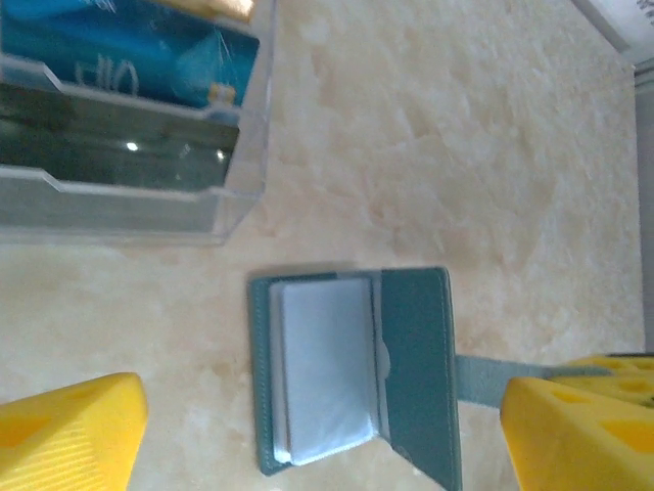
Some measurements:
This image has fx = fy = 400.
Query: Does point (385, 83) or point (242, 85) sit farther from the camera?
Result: Point (385, 83).
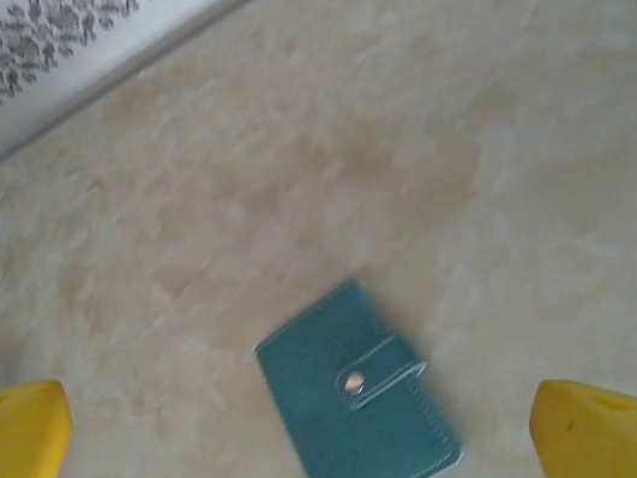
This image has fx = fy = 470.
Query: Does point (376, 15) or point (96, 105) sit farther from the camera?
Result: Point (96, 105).
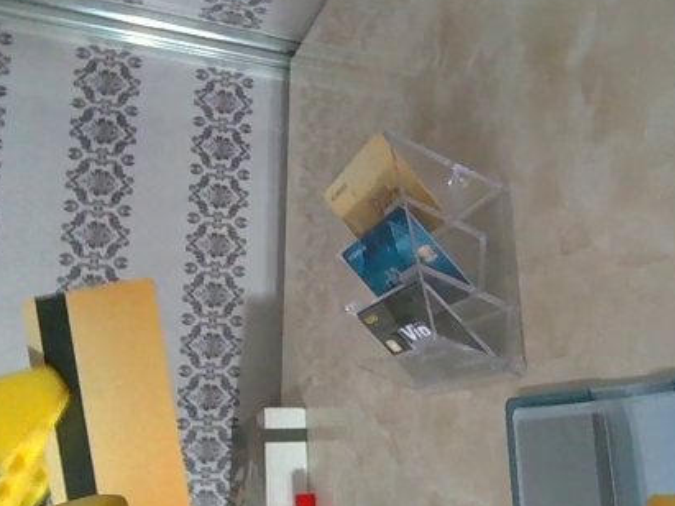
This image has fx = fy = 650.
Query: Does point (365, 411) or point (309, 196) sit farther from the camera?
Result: Point (309, 196).
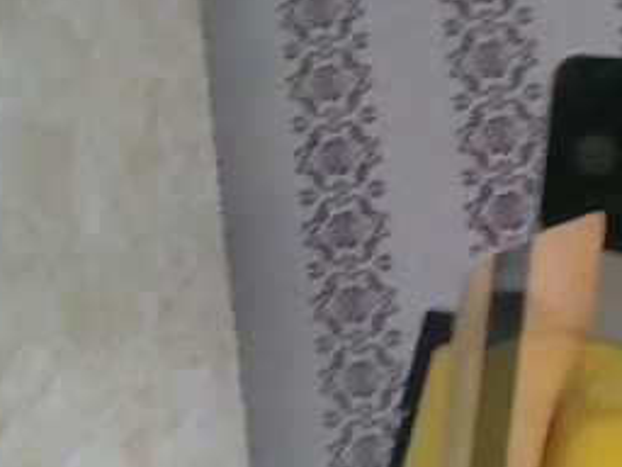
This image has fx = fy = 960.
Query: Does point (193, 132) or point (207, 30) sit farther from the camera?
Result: Point (207, 30).
